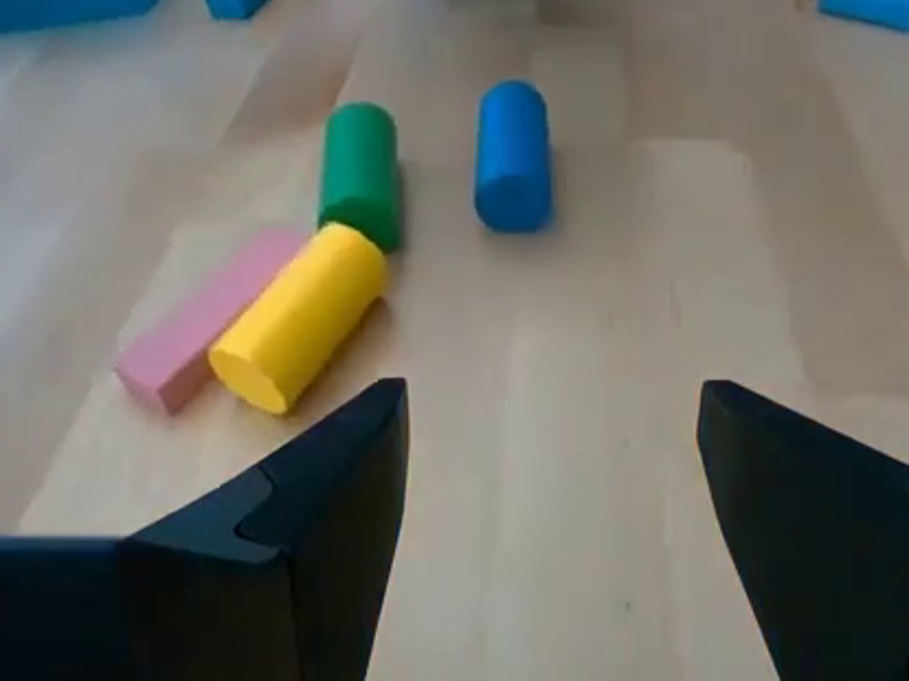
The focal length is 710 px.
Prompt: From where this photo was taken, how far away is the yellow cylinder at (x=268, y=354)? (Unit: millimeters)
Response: That's 214 millimeters.

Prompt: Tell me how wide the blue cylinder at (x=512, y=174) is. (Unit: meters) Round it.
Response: Best guess: 0.03 meters.

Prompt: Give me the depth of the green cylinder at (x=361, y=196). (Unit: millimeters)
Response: Somewhere near 254 millimeters.

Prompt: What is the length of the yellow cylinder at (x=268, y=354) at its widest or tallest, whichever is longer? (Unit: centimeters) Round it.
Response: Best guess, 6 centimeters.

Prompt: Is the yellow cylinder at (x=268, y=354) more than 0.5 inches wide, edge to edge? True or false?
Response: true

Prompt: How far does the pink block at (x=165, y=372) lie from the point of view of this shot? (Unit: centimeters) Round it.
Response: The camera is 22 centimeters from the pink block at (x=165, y=372).

